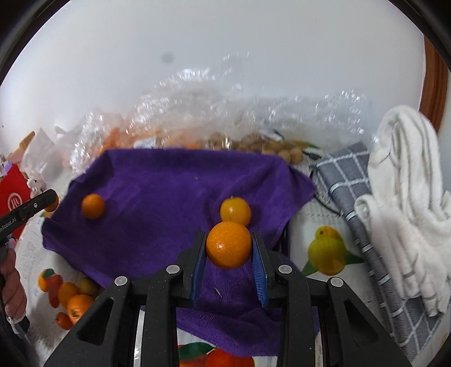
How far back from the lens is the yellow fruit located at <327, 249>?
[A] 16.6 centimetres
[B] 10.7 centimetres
[A]
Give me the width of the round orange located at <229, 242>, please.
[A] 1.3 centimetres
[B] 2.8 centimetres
[B]
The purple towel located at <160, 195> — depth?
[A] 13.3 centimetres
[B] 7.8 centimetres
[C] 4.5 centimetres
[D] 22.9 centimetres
[D]
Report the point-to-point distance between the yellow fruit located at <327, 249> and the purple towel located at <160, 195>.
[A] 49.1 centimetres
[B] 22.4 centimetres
[B]
